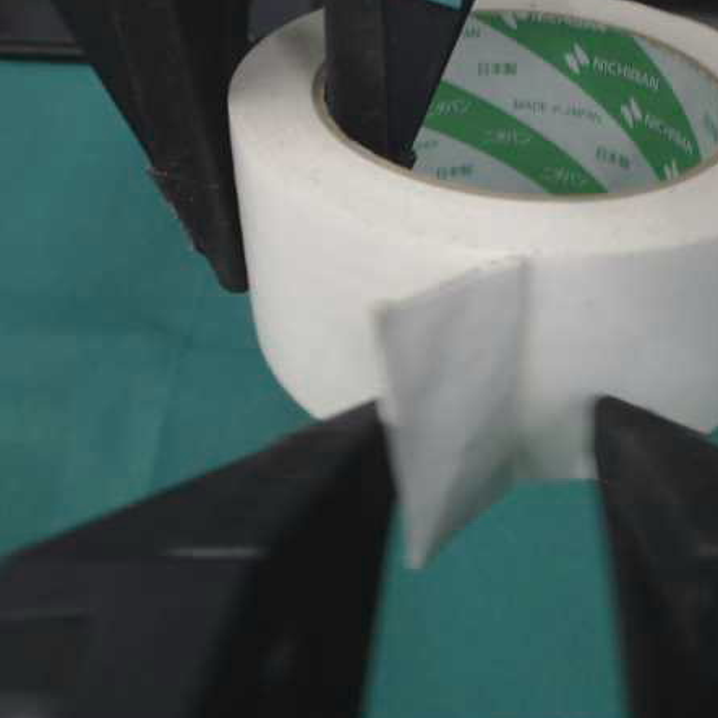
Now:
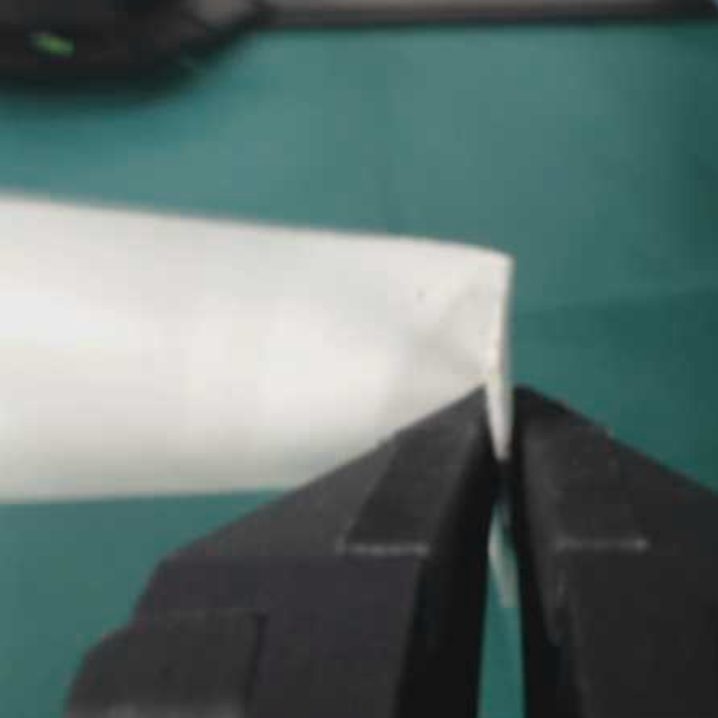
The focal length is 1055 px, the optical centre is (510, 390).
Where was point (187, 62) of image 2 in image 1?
hidden
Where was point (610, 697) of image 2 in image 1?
on the gripper
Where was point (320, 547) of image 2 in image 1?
on the gripper
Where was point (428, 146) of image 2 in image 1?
out of view
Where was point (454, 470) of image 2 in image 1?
on the gripper
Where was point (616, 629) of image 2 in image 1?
on the gripper
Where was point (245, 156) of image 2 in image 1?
hidden
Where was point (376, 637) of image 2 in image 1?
on the gripper
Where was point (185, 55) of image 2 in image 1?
hidden
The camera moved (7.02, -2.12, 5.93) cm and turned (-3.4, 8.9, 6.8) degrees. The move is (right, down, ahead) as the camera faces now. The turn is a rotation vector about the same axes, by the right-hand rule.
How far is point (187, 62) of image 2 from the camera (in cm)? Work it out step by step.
Same point in image 1: hidden, so can't triangulate
Depth by eye ≈ 52.4 cm
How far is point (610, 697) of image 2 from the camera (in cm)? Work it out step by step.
Same point in image 1: it moves with the camera, so can't triangulate
Depth by eye ≈ 6.7 cm
